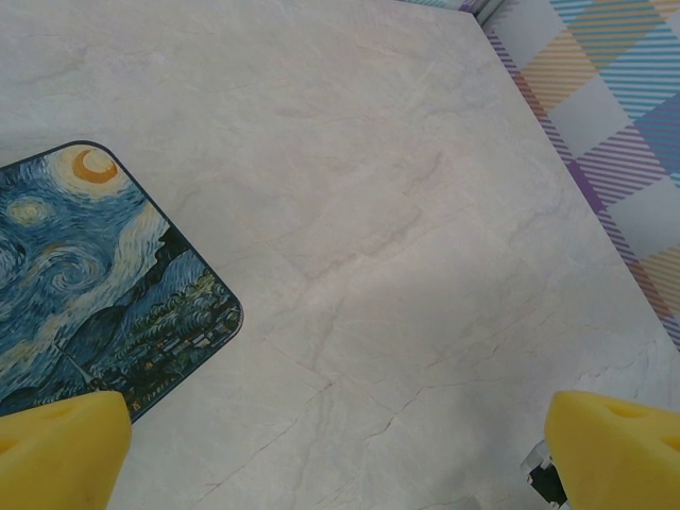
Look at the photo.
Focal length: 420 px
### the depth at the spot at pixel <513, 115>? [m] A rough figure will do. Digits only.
0.58

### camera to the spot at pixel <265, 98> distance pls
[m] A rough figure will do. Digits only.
0.38

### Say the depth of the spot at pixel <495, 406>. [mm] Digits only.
359

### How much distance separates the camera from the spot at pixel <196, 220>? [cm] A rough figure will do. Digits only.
30

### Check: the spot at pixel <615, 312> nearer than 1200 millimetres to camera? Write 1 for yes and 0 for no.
1

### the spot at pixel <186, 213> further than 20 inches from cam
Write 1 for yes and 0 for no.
0

